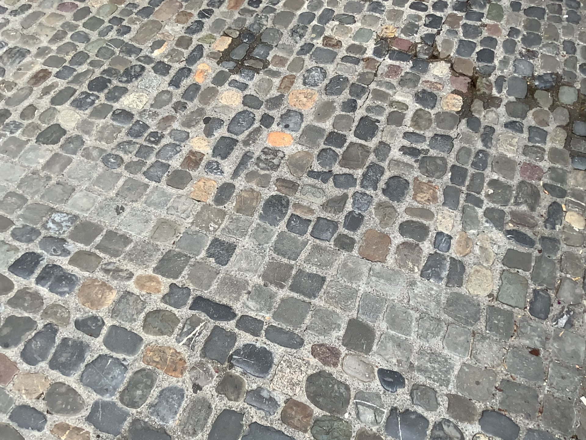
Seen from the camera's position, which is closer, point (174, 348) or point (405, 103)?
point (174, 348)

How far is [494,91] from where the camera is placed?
2.07m

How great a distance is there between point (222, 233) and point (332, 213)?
15.3 inches

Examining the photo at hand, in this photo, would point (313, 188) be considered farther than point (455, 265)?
Yes

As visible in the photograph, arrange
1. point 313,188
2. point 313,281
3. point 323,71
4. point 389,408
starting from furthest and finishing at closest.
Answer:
point 323,71
point 313,188
point 313,281
point 389,408

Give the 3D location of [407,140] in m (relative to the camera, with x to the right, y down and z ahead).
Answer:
(0.47, -0.32, 1.91)

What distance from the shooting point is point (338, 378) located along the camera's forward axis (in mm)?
1383

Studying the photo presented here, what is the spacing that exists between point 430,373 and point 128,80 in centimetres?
168

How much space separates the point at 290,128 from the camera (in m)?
1.94

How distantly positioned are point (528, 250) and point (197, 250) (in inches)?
43.9

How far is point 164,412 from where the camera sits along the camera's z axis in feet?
4.34

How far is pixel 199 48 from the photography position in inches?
87.5

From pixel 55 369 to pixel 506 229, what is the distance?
1.50 meters

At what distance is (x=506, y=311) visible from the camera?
4.94ft

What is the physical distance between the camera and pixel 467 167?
183cm

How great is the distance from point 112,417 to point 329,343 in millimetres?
635

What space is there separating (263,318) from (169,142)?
32.6 inches

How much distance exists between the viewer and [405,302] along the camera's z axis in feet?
5.01

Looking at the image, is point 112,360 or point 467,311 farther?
point 467,311

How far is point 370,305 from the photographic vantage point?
152 centimetres

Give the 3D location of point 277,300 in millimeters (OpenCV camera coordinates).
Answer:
(-34, 250, 1526)

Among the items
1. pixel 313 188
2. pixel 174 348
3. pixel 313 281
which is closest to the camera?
pixel 174 348

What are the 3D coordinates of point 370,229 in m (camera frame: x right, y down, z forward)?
(0.29, 0.03, 1.67)
